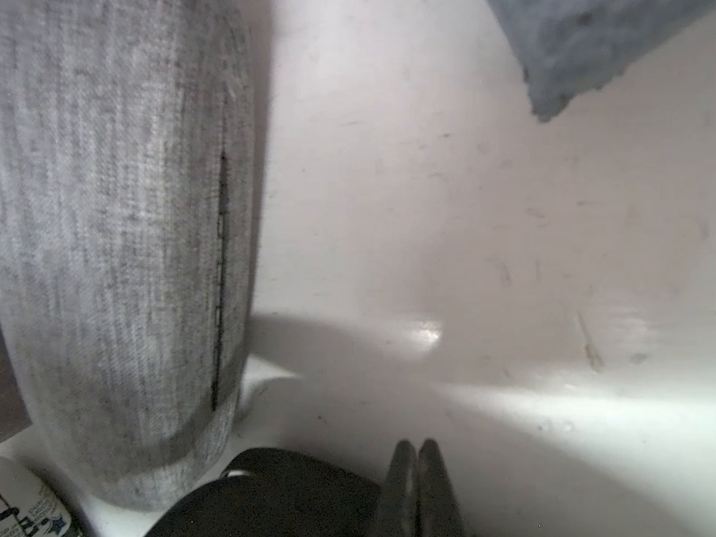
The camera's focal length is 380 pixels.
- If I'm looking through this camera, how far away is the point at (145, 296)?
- about 94 millimetres
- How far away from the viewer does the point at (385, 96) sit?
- about 87 millimetres
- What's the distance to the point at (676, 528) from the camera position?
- about 99 millimetres
